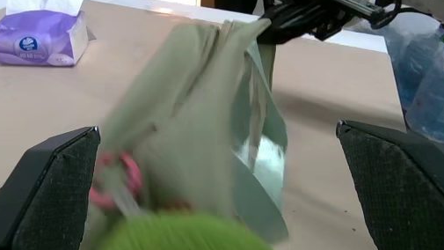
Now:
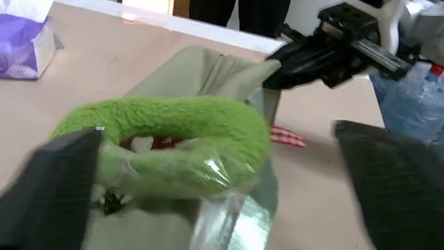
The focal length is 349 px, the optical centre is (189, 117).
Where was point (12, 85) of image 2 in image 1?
[53, 72]
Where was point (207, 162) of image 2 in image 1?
moved
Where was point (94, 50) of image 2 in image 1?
[123, 39]
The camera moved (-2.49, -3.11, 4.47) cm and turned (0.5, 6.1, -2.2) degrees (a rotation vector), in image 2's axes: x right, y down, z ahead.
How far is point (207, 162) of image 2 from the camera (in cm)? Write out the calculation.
Match in image 1: it moved, so can't triangulate
Depth ≈ 12.2 cm
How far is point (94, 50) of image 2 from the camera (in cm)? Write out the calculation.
Match in image 1: (123, 39)
Lens distortion: small
Corrected for the turn = (123, 39) rotated by (-0.5, -6.1, 2.2) degrees = (87, 37)
Disparity in y = 37 − 50 = -13 px
Pixels from centre = 37 − 117 = -80 px
Depth = (focal length × move down − pixels from centre × move ahead) ÷ disparity = (349 × (-3.11) − (-80) × 4.47) ÷ (-13) = (-1085.39 − (-357.6)) ÷ (-13) = -727.79 ÷ (-13) = 56.0 cm
